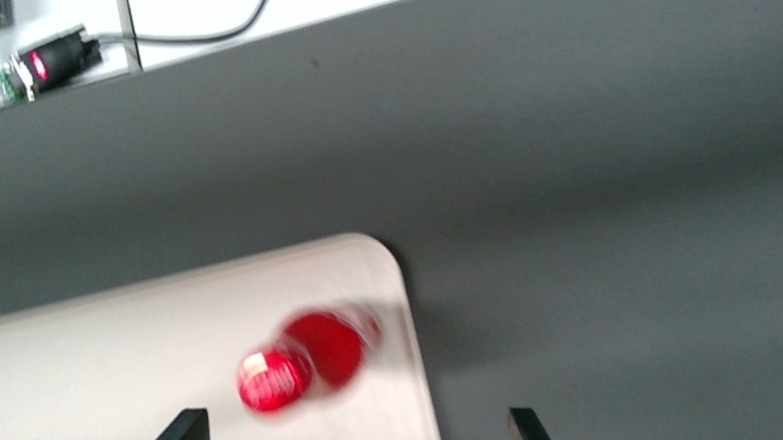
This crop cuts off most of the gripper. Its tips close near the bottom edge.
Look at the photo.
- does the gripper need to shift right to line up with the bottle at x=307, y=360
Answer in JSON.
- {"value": false}
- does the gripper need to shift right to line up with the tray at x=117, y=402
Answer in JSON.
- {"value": false}
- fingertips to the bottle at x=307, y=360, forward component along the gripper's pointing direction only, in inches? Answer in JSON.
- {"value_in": 3.4}
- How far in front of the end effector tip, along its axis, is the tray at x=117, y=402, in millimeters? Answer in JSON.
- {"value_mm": 223}
